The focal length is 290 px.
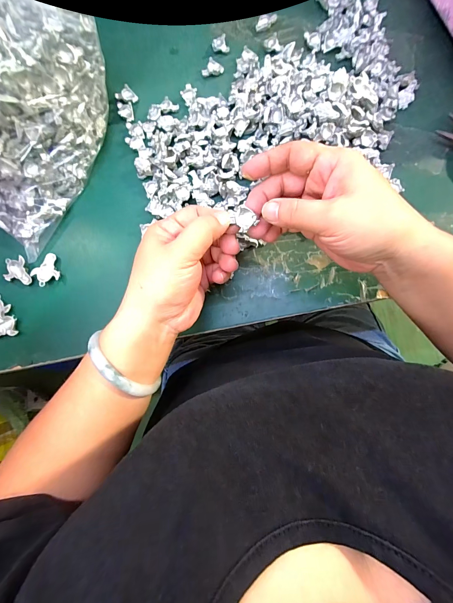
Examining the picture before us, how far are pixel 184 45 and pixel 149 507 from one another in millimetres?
450

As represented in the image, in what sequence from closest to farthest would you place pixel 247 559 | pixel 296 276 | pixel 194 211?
pixel 247 559, pixel 194 211, pixel 296 276

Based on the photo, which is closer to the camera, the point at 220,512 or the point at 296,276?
the point at 220,512

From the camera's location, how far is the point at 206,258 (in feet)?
0.84

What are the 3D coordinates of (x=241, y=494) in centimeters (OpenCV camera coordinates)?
(0.7, 9.4, 14.0)

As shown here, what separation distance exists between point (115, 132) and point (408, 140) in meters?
0.32

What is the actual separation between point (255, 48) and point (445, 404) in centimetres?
39.8

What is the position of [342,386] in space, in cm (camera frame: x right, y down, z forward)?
(7.7, 5.7, 19.2)

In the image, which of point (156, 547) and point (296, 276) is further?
point (296, 276)

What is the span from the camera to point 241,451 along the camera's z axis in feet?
0.52

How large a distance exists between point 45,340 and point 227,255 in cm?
22.2

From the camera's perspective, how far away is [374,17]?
0.31m

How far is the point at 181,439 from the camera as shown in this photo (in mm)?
168

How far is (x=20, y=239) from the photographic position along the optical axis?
31.5cm

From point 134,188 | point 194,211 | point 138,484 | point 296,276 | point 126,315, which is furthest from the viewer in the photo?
point 134,188

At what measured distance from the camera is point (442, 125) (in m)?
0.29

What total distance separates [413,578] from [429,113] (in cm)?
38.5

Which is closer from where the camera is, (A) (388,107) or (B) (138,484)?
(B) (138,484)

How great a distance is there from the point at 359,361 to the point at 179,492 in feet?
0.49

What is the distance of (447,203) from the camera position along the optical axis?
0.29 metres

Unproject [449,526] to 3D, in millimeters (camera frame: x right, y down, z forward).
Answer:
(93, 94, 120)

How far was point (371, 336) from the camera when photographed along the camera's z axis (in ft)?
1.39

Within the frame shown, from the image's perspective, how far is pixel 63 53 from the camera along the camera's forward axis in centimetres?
25.6
